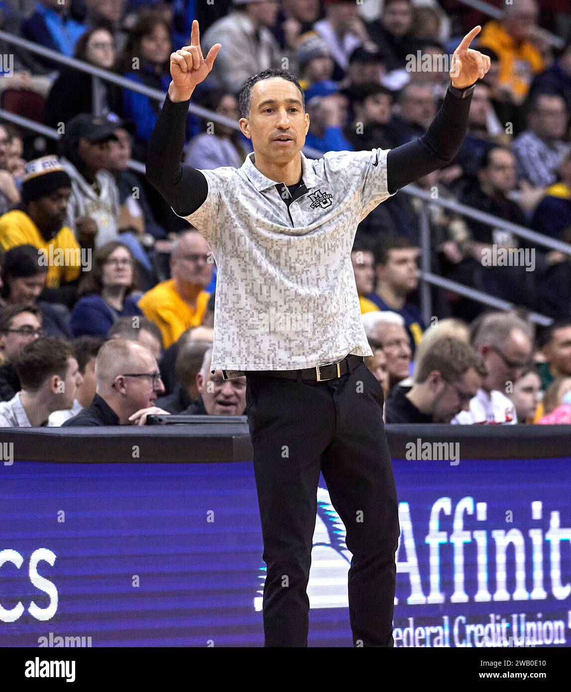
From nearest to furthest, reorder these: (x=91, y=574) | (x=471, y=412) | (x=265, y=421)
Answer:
(x=265, y=421) < (x=91, y=574) < (x=471, y=412)

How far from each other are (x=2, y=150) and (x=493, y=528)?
760 centimetres

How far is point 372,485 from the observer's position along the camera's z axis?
22.2 feet

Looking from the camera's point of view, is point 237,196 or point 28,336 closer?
point 237,196

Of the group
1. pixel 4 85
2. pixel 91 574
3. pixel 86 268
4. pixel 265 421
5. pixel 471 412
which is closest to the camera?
pixel 265 421

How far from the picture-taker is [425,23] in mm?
24109

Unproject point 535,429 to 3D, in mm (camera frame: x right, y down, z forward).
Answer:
(1014, 340, 9398)

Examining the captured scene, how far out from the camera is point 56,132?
1727 centimetres

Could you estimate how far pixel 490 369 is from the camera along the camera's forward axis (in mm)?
13086

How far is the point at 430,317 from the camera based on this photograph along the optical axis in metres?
17.5

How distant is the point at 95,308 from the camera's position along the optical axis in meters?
14.0

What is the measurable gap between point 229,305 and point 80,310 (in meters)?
7.32

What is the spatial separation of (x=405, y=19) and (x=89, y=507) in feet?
52.9

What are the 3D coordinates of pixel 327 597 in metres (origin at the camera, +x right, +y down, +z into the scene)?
(0.16, 0.96, 8.85)

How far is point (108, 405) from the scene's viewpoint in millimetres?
10211

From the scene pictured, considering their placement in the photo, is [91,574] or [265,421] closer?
[265,421]

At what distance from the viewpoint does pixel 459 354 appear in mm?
11828

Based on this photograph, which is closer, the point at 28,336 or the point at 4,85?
the point at 28,336

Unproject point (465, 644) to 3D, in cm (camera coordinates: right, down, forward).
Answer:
(70, 117, 907)

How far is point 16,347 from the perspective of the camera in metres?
12.0

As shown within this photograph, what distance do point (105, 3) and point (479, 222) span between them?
3595mm

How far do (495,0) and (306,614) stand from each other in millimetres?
21571

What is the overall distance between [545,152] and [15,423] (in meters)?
12.6
